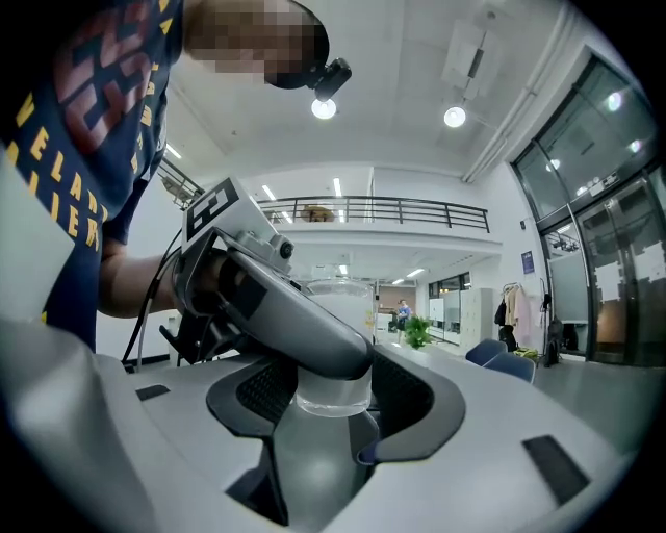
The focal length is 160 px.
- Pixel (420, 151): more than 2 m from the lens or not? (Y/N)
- Y
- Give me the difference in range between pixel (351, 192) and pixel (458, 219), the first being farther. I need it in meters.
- roughly 2.66 m
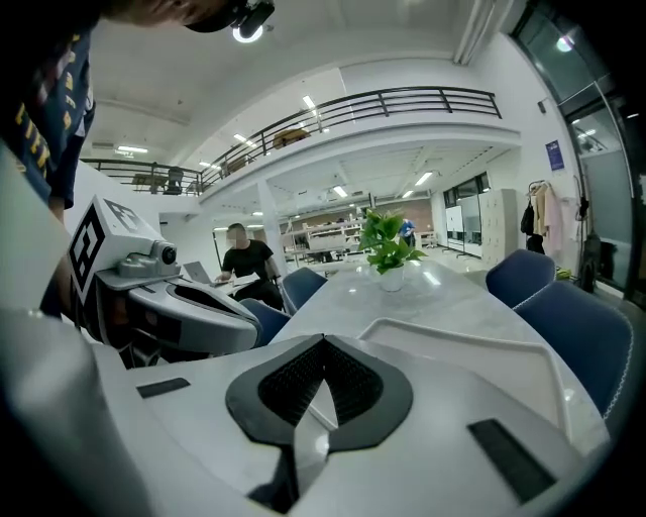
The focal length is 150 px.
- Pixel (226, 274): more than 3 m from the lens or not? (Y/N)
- N
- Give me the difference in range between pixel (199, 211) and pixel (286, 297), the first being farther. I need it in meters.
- roughly 2.85 m
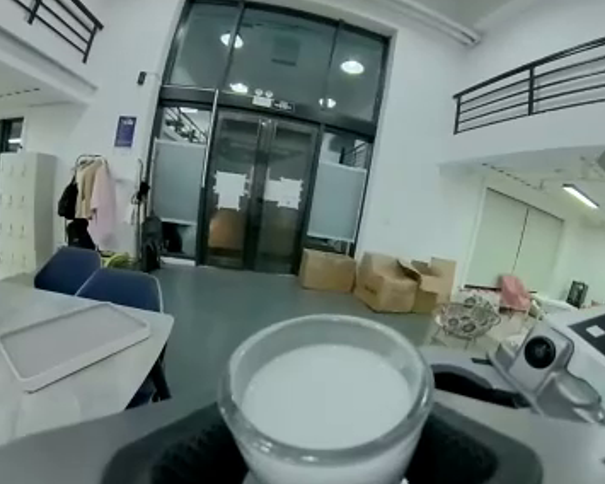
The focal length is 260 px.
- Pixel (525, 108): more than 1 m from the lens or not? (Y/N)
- Y
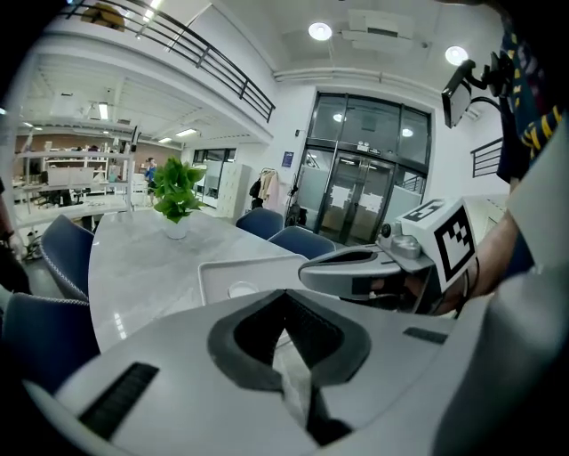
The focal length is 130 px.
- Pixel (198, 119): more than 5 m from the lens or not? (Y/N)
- N
